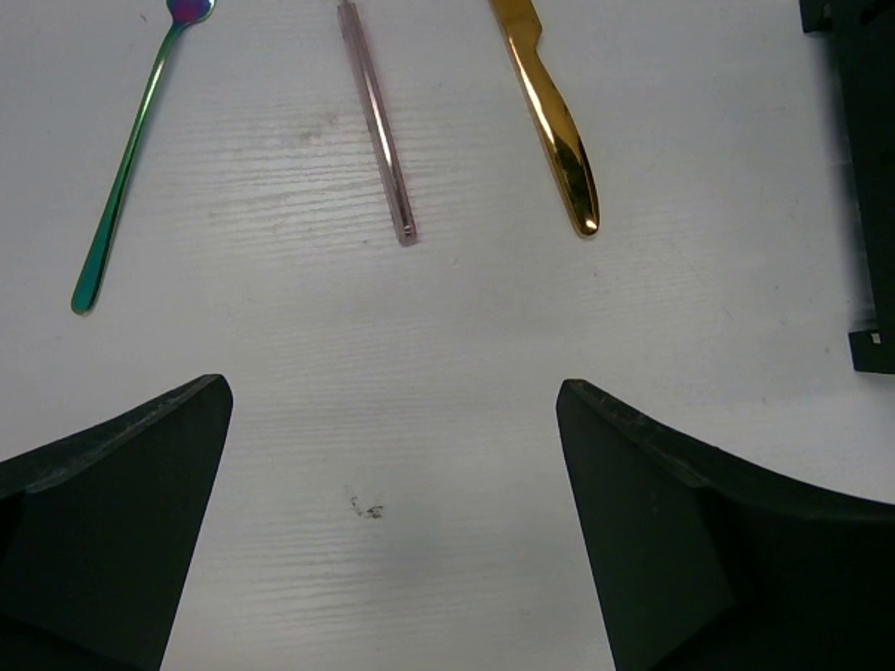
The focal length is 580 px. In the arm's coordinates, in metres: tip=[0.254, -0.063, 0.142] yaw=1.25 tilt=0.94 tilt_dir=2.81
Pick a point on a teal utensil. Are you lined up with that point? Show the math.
Teal utensil: pixel (184, 2)
Where the gripper would land if lowered vertically: (399, 376)
Gap right in the picture ~ -0.107 m
Gap up in the picture ~ 0.183 m
Picture right, in the arm's axes = (cos(yaw), sin(yaw)) = (cos(1.25), sin(1.25)) = (0.315, 0.949)
Picture up, in the arm's axes = (-sin(yaw), cos(yaw)) = (-0.949, 0.315)
Move = gap right * picture right + gap up * picture up = -0.107 * (0.315, 0.949) + 0.183 * (-0.949, 0.315) = (-0.207, -0.044) m
Goal = tip + move = (0.254, -0.063) + (-0.207, -0.044) = (0.047, -0.107) m
Length of the move = sqrt((-0.207)**2 + (-0.044)**2) = 0.212 m
Lined up (within 0.02 m)? 0.212 >= 0.02, so no
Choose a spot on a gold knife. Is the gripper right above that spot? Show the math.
Gold knife: pixel (514, 9)
Where the gripper would land if lowered vertically: (399, 376)
Gap right in the picture ~ 0.054 m
Gap up in the picture ~ 0.177 m
Picture right, in the arm's axes = (cos(yaw), sin(yaw)) = (cos(1.25), sin(1.25)) = (0.315, 0.949)
Picture up, in the arm's axes = (-sin(yaw), cos(yaw)) = (-0.949, 0.315)
Move = gap right * picture right + gap up * picture up = 0.054 * (0.315, 0.949) + 0.177 * (-0.949, 0.315) = (-0.151, 0.107) m
Goal = tip + move = (0.254, -0.063) + (-0.151, 0.107) = (0.103, 0.044) m
Length of the move = sqrt((-0.151)**2 + 0.107**2) = 0.185 m
Lined up (within 0.02 m)? 0.185 >= 0.02, so no
